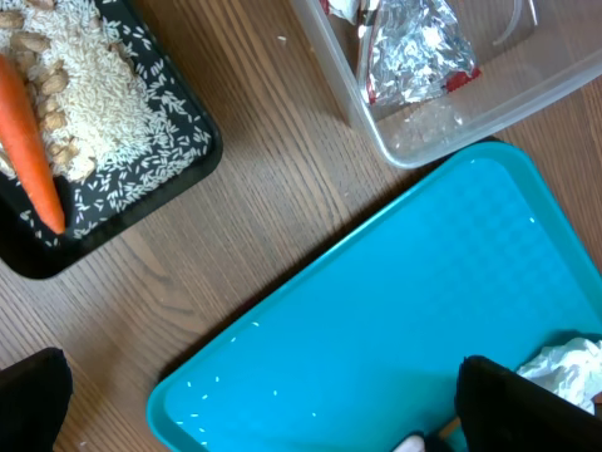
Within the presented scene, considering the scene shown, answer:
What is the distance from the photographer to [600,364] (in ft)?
1.357

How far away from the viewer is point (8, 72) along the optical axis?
0.818 ft

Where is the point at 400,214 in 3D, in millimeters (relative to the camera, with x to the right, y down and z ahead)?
(85, -10, 359)

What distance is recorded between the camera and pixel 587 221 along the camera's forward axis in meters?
0.392

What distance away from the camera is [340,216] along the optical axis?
353mm

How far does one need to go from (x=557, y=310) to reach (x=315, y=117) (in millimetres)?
305

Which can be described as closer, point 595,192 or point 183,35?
point 183,35

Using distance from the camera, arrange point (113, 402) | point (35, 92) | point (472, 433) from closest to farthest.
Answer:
point (472, 433) → point (35, 92) → point (113, 402)

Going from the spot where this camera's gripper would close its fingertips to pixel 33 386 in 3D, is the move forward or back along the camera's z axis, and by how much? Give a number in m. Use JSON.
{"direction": "back", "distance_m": 0.019}

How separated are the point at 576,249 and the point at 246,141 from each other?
1.010 feet

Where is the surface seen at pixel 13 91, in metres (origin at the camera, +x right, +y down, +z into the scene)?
(-0.191, -0.090, 0.252)

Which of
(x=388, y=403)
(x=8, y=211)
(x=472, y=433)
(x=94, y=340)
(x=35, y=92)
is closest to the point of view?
(x=472, y=433)

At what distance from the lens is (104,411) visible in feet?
1.240

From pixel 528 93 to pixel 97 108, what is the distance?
0.285m

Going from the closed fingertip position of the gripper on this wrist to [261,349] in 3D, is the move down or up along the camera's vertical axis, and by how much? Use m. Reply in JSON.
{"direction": "down", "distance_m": 0.081}

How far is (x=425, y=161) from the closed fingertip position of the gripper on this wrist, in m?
0.189

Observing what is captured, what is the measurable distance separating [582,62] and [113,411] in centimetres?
45.9

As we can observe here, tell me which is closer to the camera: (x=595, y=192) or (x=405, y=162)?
(x=405, y=162)

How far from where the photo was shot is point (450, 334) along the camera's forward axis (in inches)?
15.94

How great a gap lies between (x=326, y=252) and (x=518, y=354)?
0.775ft

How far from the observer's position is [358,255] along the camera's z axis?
0.364m

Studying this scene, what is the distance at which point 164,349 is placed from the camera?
1.204 ft

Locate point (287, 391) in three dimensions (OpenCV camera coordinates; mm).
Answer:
(-13, 161, 396)

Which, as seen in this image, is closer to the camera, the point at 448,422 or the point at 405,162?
the point at 405,162

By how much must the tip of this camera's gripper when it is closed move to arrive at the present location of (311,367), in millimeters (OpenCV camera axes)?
(19, 101, 297)

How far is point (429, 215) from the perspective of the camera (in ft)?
1.192

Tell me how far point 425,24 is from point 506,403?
26.8 centimetres
